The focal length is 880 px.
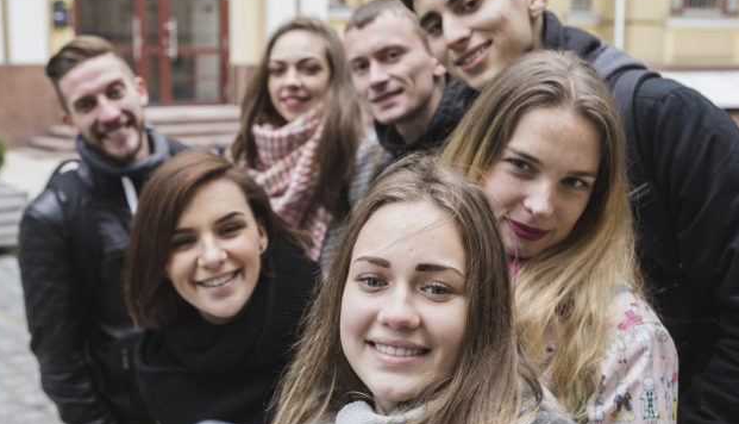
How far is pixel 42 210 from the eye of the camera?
2.69 meters

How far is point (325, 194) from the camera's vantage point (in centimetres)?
303

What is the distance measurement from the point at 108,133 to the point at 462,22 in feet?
4.46

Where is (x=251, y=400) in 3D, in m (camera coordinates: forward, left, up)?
(2.31, 0.31, -0.49)

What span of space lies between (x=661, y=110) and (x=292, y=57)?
165 cm

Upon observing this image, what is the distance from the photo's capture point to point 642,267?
2033mm

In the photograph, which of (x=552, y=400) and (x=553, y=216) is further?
(x=553, y=216)

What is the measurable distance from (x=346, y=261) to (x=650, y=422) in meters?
0.63

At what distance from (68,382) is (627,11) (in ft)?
48.8

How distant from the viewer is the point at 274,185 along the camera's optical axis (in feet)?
10.5

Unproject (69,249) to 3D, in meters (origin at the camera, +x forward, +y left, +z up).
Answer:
(2.72, 0.93, -0.12)

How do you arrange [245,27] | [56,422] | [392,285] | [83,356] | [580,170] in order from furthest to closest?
[245,27] → [56,422] → [83,356] → [580,170] → [392,285]

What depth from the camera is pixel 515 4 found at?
221cm

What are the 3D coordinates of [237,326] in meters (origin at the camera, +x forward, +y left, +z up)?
(2.30, 0.35, -0.30)

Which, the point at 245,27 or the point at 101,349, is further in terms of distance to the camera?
the point at 245,27

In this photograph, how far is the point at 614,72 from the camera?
2.09m

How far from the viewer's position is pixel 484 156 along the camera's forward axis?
1.85 metres

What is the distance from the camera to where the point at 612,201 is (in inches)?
71.9

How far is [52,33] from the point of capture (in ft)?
39.6

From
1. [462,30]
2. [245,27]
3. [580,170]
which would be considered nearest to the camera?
[580,170]

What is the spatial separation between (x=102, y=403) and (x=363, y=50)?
1.42 metres

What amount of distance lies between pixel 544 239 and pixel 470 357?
471 mm

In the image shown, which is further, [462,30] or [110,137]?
[110,137]
